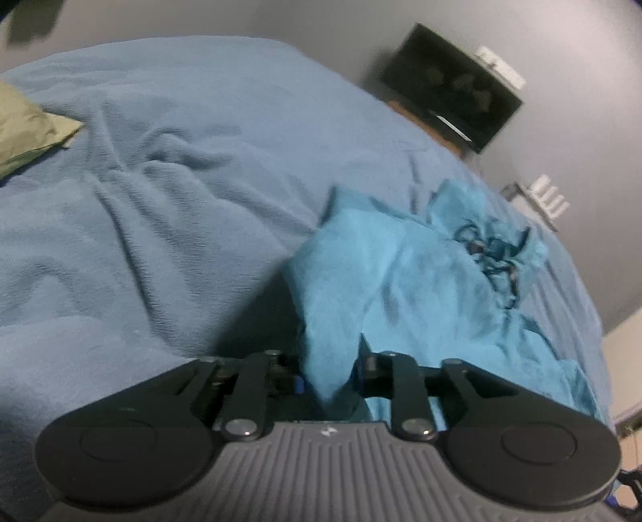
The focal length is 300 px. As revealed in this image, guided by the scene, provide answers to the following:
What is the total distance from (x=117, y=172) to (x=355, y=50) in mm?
2057

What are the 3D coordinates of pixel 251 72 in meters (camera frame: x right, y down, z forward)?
(-0.171, -0.442, 0.560)

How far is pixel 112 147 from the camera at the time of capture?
246mm

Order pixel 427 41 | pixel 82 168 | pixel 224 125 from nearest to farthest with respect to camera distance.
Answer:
pixel 82 168 < pixel 224 125 < pixel 427 41

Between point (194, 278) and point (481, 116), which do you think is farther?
point (481, 116)

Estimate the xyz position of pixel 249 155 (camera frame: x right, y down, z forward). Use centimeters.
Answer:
(-10.1, -14.7, 36.7)

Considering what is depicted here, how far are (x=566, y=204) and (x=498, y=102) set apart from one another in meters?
0.930

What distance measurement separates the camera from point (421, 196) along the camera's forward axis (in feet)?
1.837

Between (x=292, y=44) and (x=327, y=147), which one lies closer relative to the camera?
(x=327, y=147)

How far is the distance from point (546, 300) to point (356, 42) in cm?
198.1

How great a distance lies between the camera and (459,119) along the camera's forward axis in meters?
1.566

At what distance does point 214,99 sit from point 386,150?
38.1 centimetres

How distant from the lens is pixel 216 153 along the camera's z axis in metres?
0.331

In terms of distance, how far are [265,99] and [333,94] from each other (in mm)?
297

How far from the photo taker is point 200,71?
457 millimetres

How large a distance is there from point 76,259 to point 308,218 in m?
0.264

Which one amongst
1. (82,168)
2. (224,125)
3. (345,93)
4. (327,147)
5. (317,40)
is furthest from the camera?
(317,40)

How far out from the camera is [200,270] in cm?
26.2

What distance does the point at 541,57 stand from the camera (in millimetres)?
1207

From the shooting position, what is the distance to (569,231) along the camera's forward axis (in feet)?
5.677

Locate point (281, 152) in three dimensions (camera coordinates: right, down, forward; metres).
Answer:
(-0.064, -0.166, 0.407)

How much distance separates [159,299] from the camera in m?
0.235

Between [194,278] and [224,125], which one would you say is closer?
[194,278]
